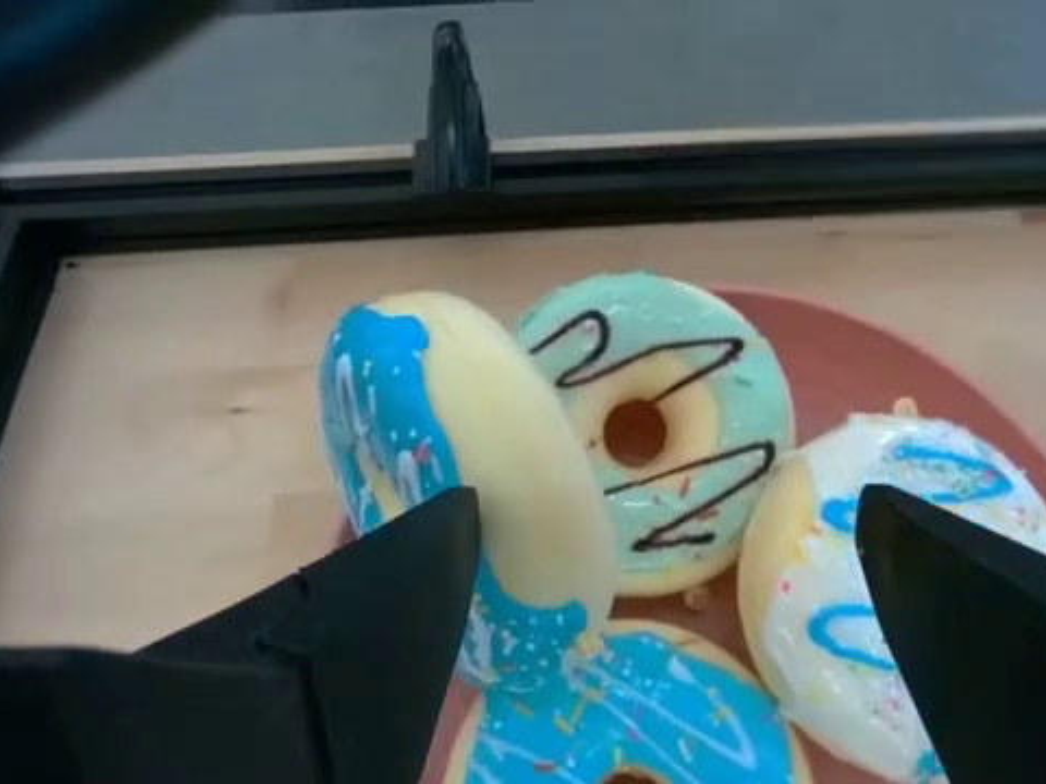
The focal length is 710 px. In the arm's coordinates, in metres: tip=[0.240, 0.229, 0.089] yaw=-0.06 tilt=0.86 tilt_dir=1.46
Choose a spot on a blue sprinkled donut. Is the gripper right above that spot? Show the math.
Blue sprinkled donut: pixel (615, 719)
Spot straight below the gripper: (637, 615)
Gap right in the picture ≈ -0.006 m
Gap up in the picture ≈ -0.022 m
Picture right, in the arm's axes = (cos(yaw), sin(yaw)) = (cos(-0.06), sin(-0.06)) = (0.998, -0.060)
Picture up, in the arm's axes = (-sin(yaw), cos(yaw)) = (0.060, 0.998)
Move = gap right · picture right + gap up · picture up = -0.006 · (0.998, -0.060) + (-0.022) · (0.060, 0.998) = (-0.007, -0.022) m
Goal = tip + move = (0.240, 0.229) + (-0.007, -0.022) = (0.233, 0.207) m
Length of the move = √((-0.007)² + (-0.022)²) = 0.023 m
Lined up (within 0.02 m)? 0.023 ≥ 0.02, so no
